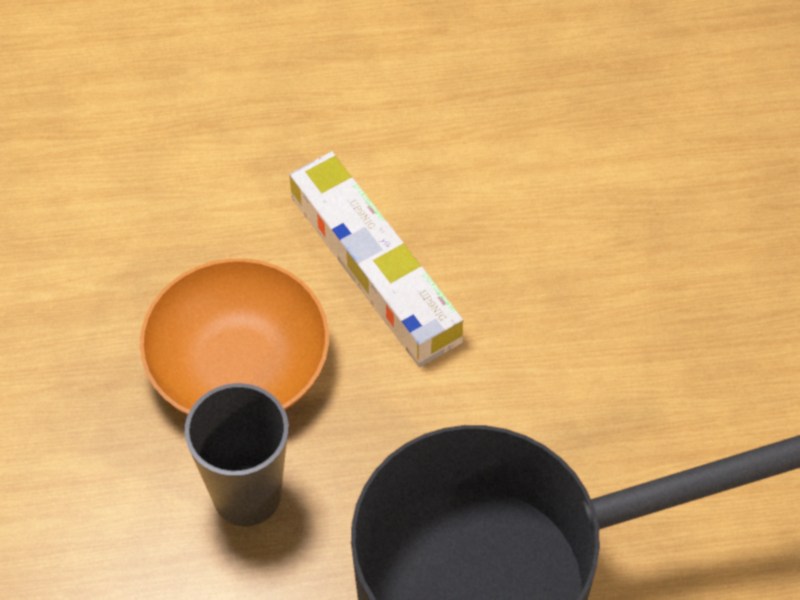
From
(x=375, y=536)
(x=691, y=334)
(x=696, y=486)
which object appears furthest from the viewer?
(x=691, y=334)

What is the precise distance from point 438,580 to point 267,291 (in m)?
0.269

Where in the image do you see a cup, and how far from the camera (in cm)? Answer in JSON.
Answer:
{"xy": [239, 444], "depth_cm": 148.4}

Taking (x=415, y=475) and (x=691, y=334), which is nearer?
(x=415, y=475)

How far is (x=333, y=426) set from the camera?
1530 millimetres

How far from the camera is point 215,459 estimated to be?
4.854ft

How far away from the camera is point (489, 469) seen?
1.471 meters

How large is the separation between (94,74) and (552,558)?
1.887 ft

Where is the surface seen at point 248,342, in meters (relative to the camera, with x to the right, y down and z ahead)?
(-0.117, 0.033, 1.563)

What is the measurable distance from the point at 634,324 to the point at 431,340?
165mm

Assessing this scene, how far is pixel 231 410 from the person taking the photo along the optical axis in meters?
1.448

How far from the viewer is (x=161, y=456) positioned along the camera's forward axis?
4.978 ft

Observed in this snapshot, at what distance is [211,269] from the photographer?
156.1 cm

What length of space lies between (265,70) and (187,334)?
0.266 m

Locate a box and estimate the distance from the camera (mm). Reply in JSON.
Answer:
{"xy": [376, 259], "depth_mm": 1563}

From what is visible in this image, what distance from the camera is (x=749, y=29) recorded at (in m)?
1.724

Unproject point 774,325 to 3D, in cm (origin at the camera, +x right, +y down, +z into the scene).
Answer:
(29.1, 2.0, 157.4)

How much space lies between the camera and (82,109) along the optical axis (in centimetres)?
168.3

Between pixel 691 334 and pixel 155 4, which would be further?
pixel 155 4
